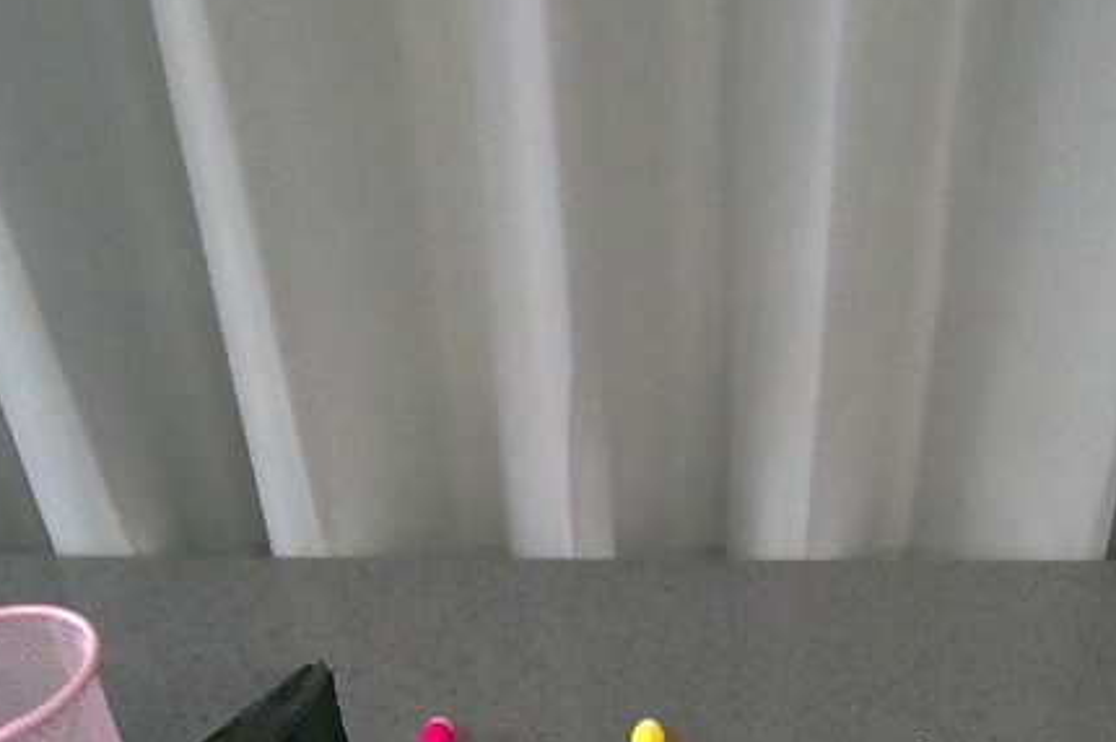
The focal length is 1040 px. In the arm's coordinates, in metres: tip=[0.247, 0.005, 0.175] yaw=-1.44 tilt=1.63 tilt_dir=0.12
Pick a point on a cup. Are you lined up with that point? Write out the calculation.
Cup: pixel (27, 735)
Where the gripper would land if it went straight down: below the image
Offset right in the image ≈ -0.246 m
Offset up in the image ≈ 0.212 m
Image right, in the arm's axes = (cos(yaw), sin(yaw)) = (cos(-1.44), sin(-1.44)) = (0.130, -0.991)
Image up, in the arm's axes = (-sin(yaw), cos(yaw)) = (0.991, 0.130)
Move = offset right · image right + offset up · image up = -0.246 · (0.130, -0.991) + 0.212 · (0.991, 0.130) = (0.178, 0.271) m
Target = tip + move = (0.247, 0.005) + (0.178, 0.271) = (0.425, 0.276) m
Length of the move = √(0.178² + 0.271²) = 0.324 m
Lined up (within 0.02 m)? 0.324 ≥ 0.02, so no
